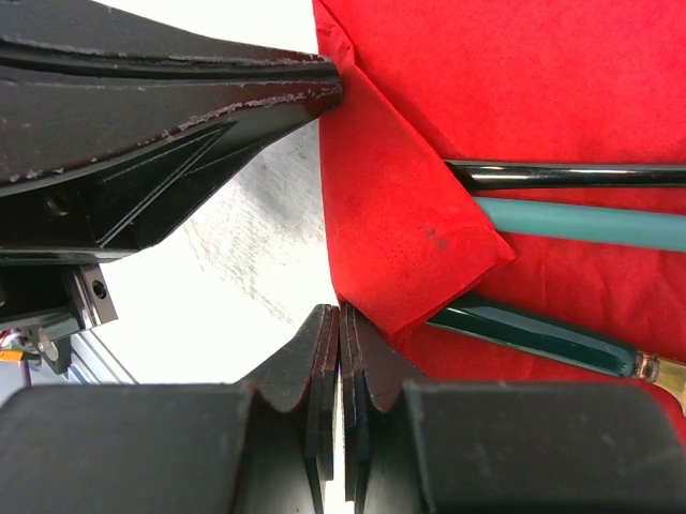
1. Is the teal handle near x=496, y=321's pixel x-coordinate less than half the image width?
no
2. If this picture were projected onto a screen, which side would the teal handle be on for the audience in front: left or right?
right
